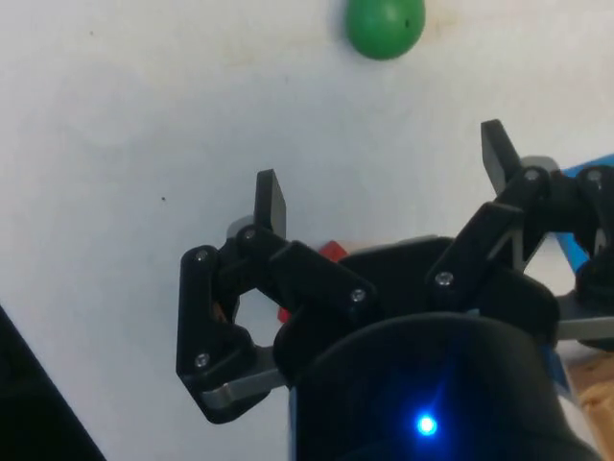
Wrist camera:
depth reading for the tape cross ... Tape cross not visible
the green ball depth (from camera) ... 29.0 cm
